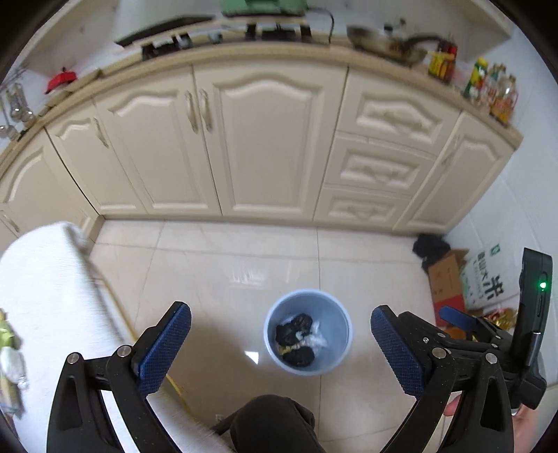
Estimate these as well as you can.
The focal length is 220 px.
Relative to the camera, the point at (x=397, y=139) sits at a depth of 518 mm.
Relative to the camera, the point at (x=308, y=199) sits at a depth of 756 mm.
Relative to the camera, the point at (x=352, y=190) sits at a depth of 708 mm.
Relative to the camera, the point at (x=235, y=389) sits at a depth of 627 mm.
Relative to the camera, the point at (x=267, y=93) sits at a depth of 440 mm.
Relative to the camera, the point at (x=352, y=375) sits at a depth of 673 mm.
